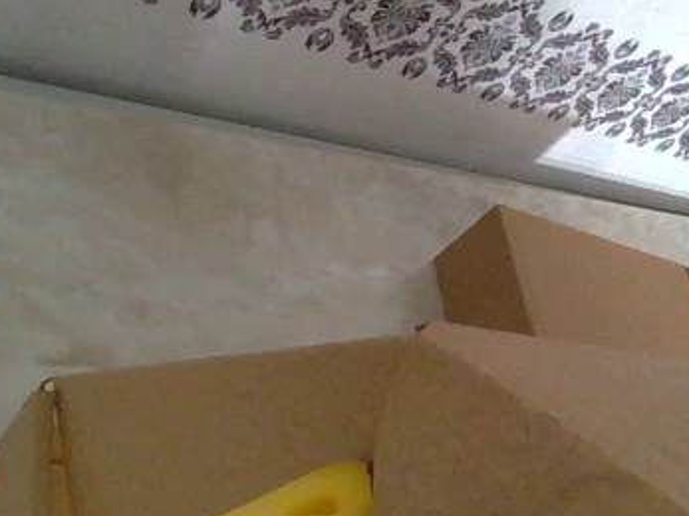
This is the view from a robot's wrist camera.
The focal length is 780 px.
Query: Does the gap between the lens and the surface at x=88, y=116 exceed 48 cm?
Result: no
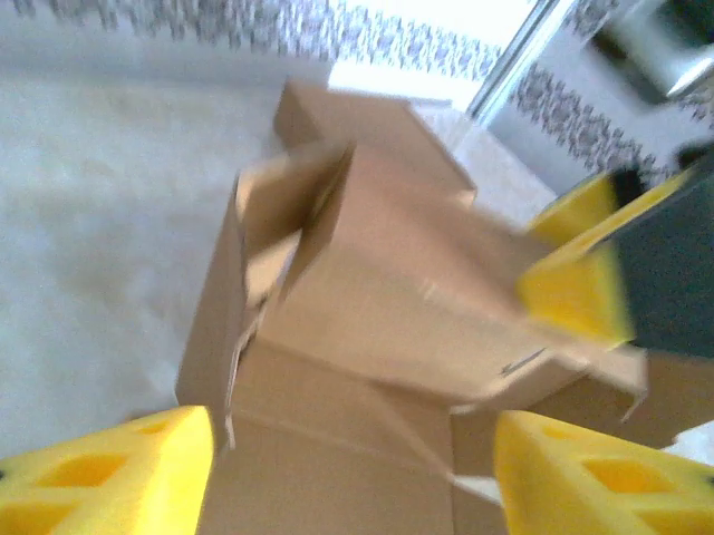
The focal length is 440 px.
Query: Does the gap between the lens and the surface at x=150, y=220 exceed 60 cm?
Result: no
